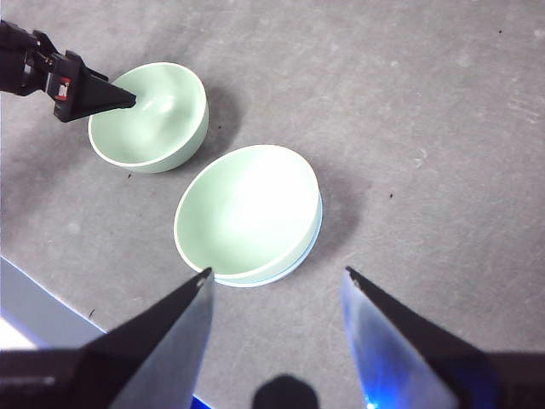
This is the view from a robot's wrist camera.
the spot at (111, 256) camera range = 0.420 metres
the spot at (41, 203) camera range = 0.466 metres
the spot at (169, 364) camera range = 0.089 metres
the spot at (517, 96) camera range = 0.398 metres
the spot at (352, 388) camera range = 0.327 metres
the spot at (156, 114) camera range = 0.473 metres
